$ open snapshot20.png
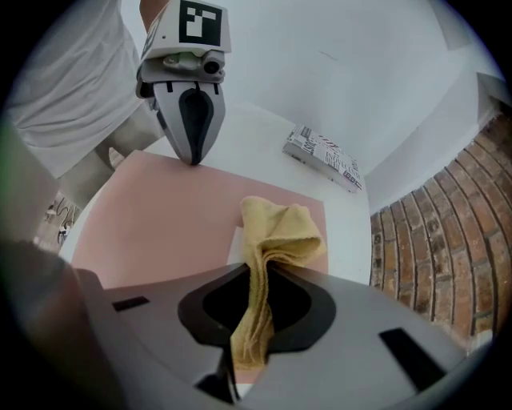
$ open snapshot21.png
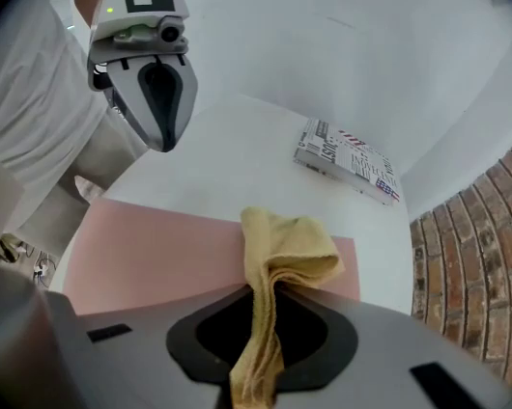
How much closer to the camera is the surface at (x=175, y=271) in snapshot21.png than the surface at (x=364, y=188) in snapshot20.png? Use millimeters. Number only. 240
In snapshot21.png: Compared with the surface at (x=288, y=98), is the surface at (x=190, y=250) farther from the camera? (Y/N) N.
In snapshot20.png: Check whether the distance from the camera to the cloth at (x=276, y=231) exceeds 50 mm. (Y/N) Y.
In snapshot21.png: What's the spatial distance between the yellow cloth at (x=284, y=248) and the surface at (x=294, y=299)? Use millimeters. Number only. 44
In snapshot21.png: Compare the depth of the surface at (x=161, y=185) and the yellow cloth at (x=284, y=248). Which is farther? surface at (x=161, y=185)
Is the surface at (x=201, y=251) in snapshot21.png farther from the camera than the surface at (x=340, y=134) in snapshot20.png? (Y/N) N.
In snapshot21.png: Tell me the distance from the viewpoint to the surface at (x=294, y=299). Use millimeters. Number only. 76
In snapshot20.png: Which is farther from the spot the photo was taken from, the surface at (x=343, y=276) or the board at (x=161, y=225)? surface at (x=343, y=276)
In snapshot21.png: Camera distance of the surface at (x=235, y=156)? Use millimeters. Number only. 278
